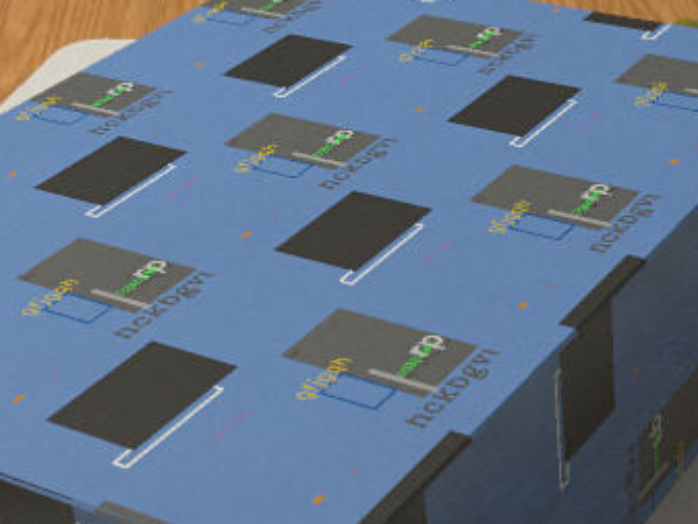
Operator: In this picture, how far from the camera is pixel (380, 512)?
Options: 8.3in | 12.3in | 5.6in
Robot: 12.3in
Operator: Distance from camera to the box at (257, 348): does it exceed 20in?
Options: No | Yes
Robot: No
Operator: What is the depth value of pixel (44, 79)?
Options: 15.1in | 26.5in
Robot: 26.5in
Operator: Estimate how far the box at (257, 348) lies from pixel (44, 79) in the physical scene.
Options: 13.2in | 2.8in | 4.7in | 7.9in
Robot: 13.2in
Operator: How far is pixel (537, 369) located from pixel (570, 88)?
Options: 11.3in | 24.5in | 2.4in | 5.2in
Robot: 5.2in
